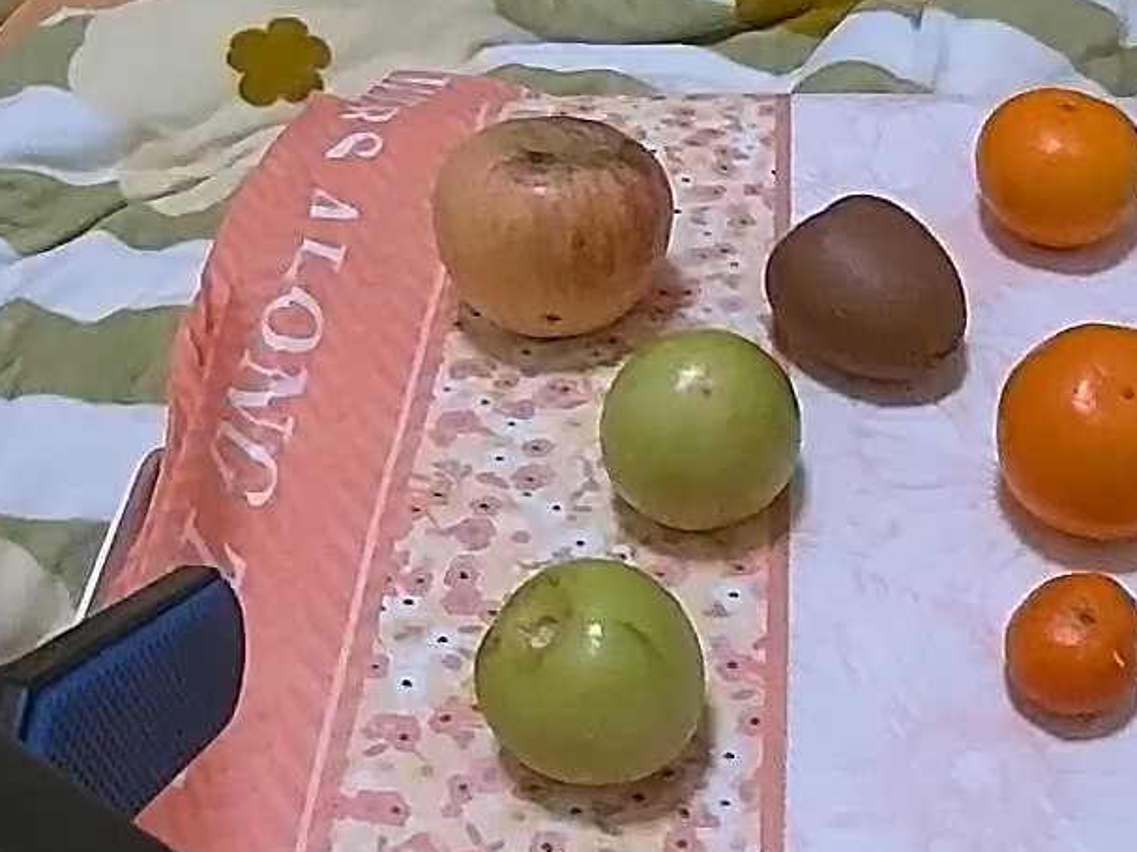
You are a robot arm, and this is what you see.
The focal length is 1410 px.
Q1. Let's figure out how wide the green apple @ x=587, y=658 is. [centimetres] Just the number.
A1. 5.2

Q2. How far does the green apple @ x=587, y=658 lie from the point of view of this shot? [centimetres] Just the number.
A2. 30.2

